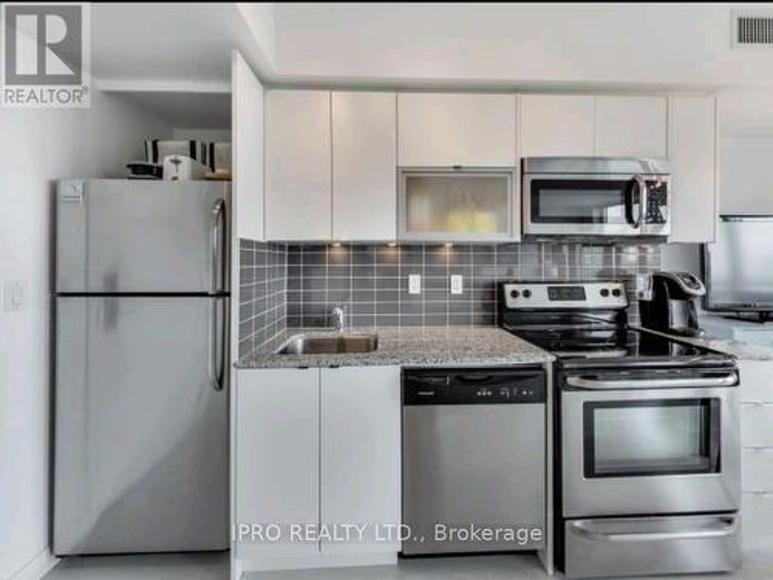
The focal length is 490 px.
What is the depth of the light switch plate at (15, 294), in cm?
182.0
